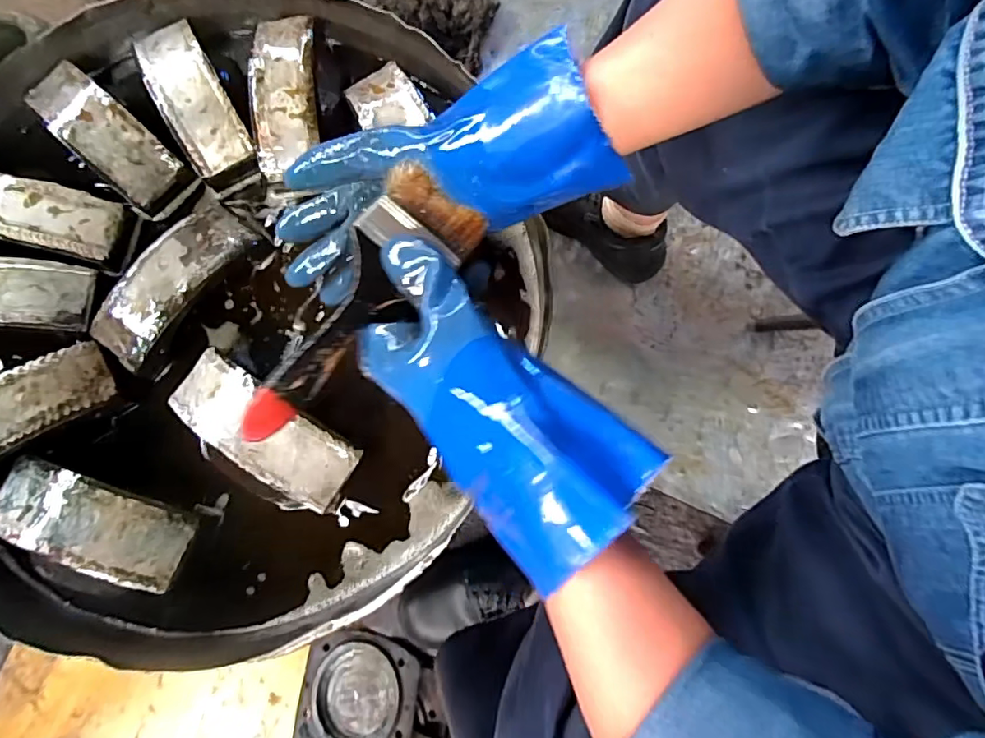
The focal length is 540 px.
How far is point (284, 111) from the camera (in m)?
0.476
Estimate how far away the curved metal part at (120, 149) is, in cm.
50.3
